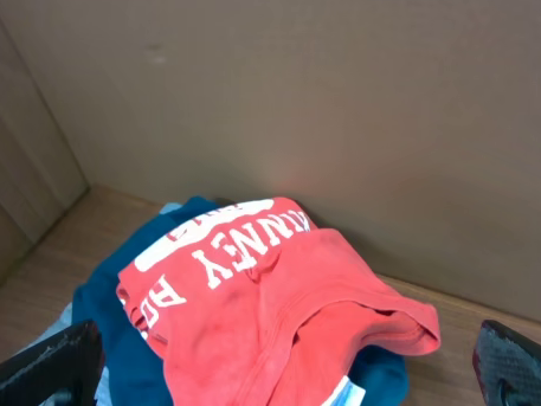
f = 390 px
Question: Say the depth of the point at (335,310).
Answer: Maybe 27.5 cm.

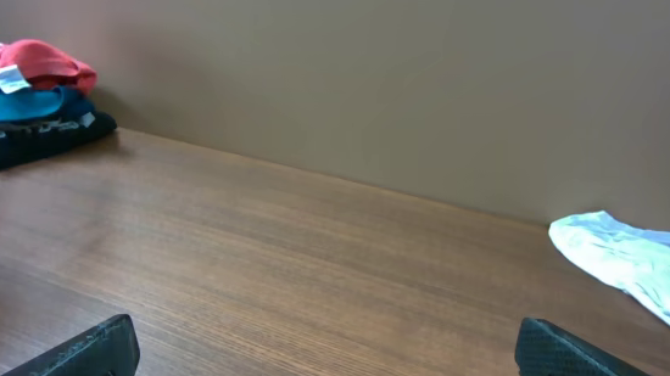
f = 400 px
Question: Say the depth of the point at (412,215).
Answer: Maybe 56.1 cm.

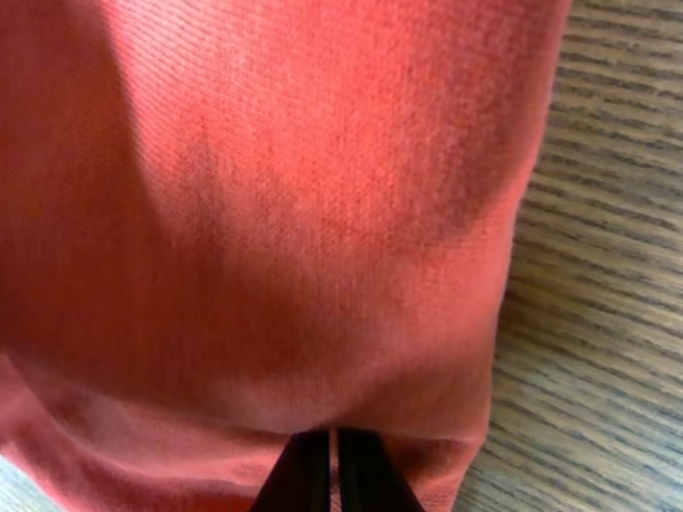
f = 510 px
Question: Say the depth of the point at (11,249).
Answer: Maybe 11.0 cm.

